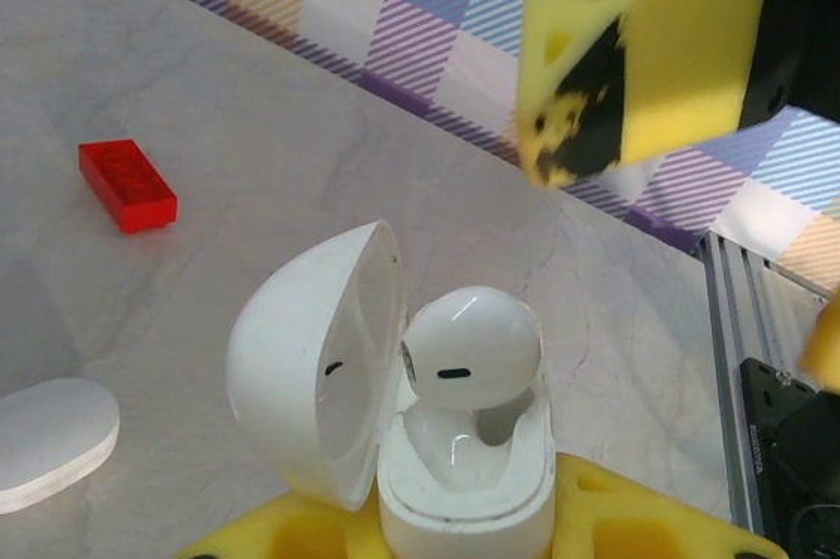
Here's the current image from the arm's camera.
<question>If you slide a sheet of paper up over the printed photo from its bottom edge, which of the lid or the red brick at 127,185 gets hidden first?</question>
<answer>the lid</answer>
<question>A bar sliding in from the right side of the image would reach which one last, the red brick at 127,185 or the lid?</question>
<answer>the red brick</answer>
<question>Suppose the image were accidentally flipped top-to-bottom. On which side of centre would the red brick at 127,185 then be, right or left?</question>
<answer>left</answer>
